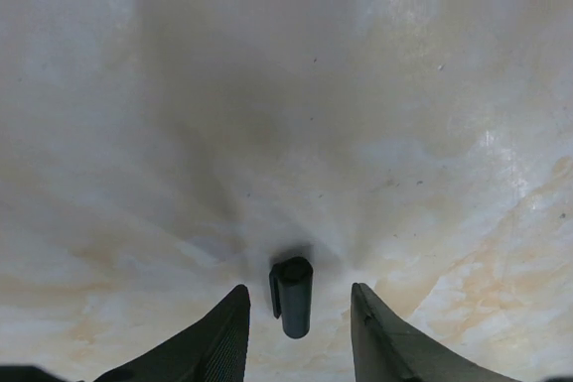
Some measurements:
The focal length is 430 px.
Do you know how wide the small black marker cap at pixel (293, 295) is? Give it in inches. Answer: 0.6 in
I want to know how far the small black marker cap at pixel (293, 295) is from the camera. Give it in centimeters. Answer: 14.5 cm
